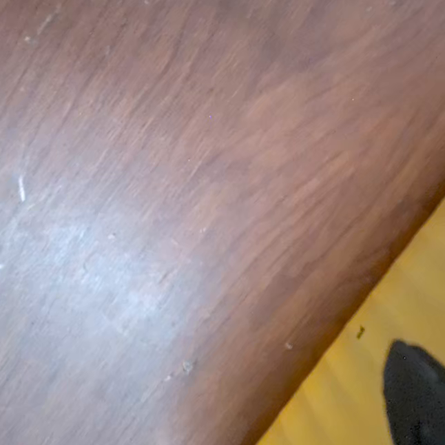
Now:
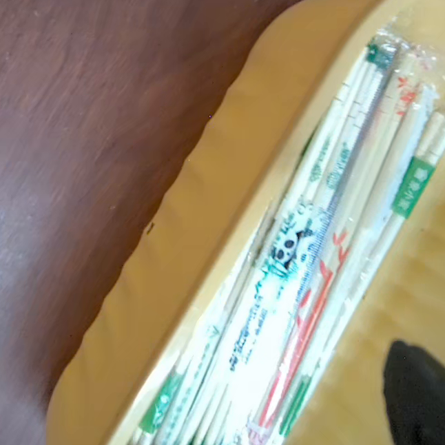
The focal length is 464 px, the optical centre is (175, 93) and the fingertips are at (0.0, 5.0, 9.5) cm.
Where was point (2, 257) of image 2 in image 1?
[77, 278]
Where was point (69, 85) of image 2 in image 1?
[173, 88]
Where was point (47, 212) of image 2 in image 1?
[131, 231]
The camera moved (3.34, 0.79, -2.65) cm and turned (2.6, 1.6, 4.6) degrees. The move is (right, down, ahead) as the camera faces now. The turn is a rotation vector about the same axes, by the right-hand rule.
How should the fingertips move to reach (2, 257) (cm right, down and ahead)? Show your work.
Same point in image 1: (77, 278)
Lens distortion: small
With the camera's turn undone = (77, 278) rotated by (-2.6, -1.6, -4.6) degrees = (78, 312)
Shift in x = 78 − 2 = 76 px
Pixels from centre = 78 − 175 = -97 px
Depth = (focal length × move right − pixels from centre × move ahead) / shift = (464 × 3.34 − (-97) × (-2.65)) / 76 = (1549.76 − 257.05) / 76 = 1292.71 / 76 = 17.0 cm
Right of the camera ≈ -6.4 cm
Down from the camera ≈ 5.6 cm
Offset = (right, down, depth) − fingertips = (-6.4, 5.6, 17.0) − (0.0, 5.0, 9.5) = (-6.4, 0.6, 7.5) cm
Would the fingertips close on that exact spot? no
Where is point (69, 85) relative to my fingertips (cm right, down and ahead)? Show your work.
Same point in image 1: (173, 88)
Lens distortion: small
With the camera's turn undone = (173, 88) rotated by (-2.6, -1.6, -4.6) degrees = (160, 110)
Shift in x = 160 − 69 = 91 px
Pixels from centre = 160 − 175 = -15 px
Depth = (focal length × move right − pixels from centre × move ahead) / shift = (464 × 3.34 − (-15) × (-2.65)) / 91 = (1549.76 − 39.75) / 91 = 1510.01 / 91 = 16.6 cm
Right of the camera = (x − centre x) × depth / focal length = (69 − 175) × 16.6 / 464 = -3.8 cm
Down from the camera = (y − centre y) × depth / focal length = (85 − 93) × 16.6 / 464 = -0.3 cm
Offset = (right, down, depth) − fingertips = (-3.8, -0.3, 16.6) − (0.0, 5.0, 9.5) = (-3.8, -5.3, 7.1) cm
Would the fingertips close on that exact spot? no
